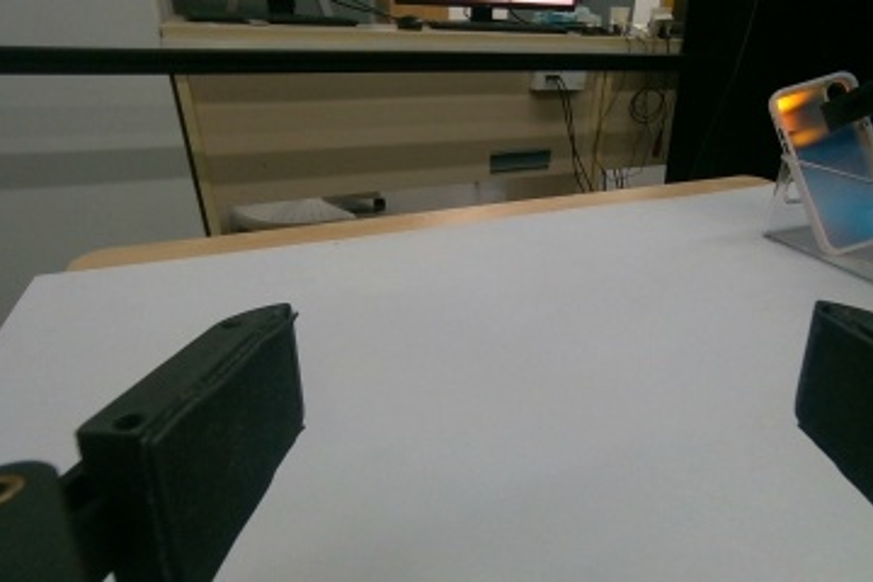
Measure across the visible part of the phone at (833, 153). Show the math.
Physical size: about 14.1 cm
Endpoints: (808, 80), (865, 242)
Apparent size = sqrt((865 - 808)^2 + (242 - 80)^2) = 172 px
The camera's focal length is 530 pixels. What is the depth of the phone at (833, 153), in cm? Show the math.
Depth = focal length * physical size / apparent size = 530 * 14.1 / 172 = 43.4 cm
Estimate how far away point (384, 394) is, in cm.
26.0
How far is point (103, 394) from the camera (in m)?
0.250
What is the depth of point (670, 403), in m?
0.260
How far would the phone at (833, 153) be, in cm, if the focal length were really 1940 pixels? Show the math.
Depth = focal length * physical size / apparent size = 1940 * 14.1 / 172 = 159.0 cm
